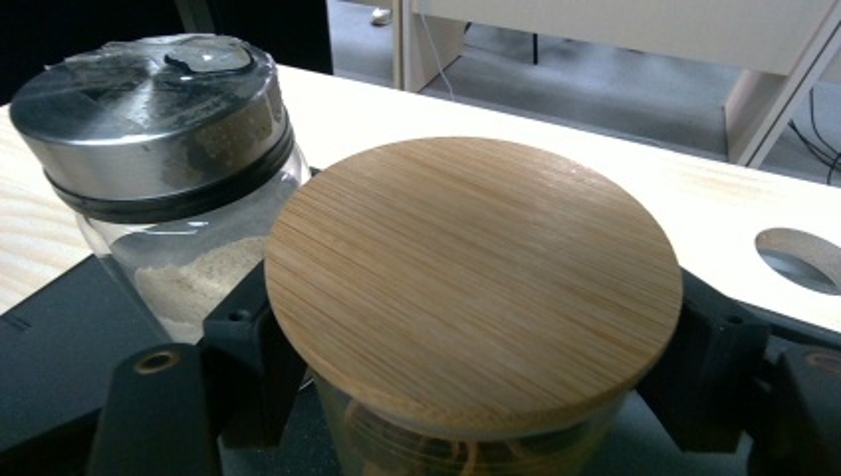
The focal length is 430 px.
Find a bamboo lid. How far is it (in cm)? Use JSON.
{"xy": [475, 284], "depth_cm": 5.9}
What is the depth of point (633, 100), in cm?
178.2
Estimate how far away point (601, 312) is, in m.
0.056
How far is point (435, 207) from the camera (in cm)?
7.1
